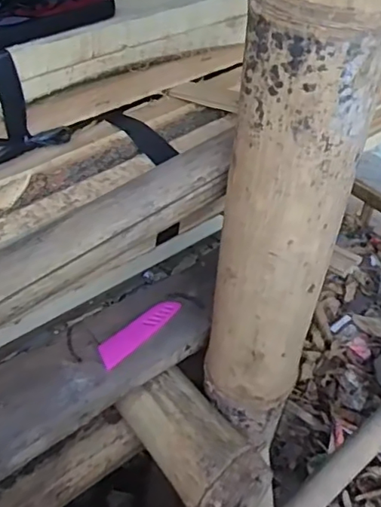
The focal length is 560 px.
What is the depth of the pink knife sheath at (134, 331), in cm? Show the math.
Edges: (101, 361), (181, 303)
Real size ≈ 9.6 cm
Apparent size = √((181 − 101)² + (361 − 303)²) = 99 px
Distance = focal length × real size / apparent size = 560 × 9.6 / 99 = 54.3 cm
